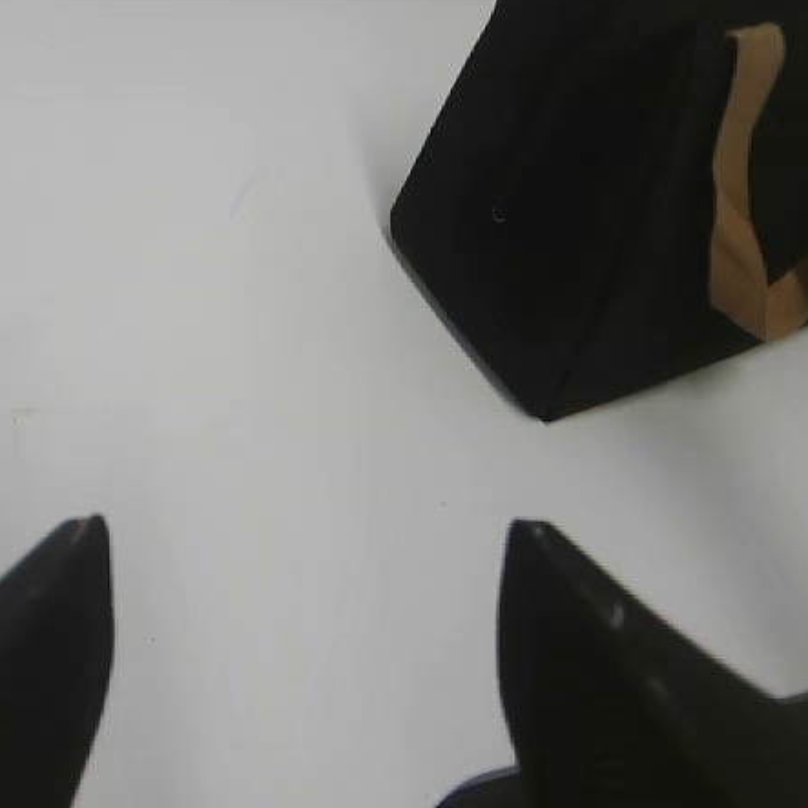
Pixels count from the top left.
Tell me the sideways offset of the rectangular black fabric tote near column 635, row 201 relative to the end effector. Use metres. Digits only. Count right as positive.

0.120

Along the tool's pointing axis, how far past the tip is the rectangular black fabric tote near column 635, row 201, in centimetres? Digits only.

22.2

